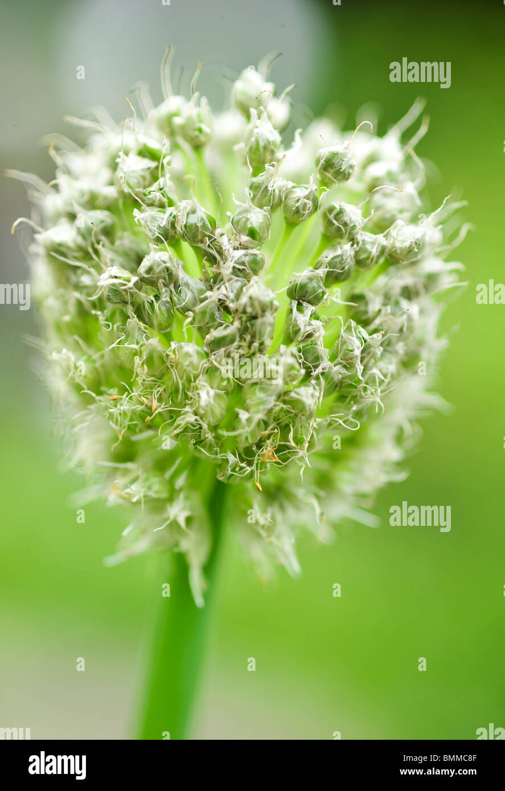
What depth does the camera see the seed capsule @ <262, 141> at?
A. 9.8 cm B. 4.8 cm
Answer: A
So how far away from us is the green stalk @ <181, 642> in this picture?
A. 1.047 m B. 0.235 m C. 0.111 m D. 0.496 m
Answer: C
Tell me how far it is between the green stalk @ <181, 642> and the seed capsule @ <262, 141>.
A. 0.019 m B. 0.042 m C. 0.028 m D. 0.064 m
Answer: D
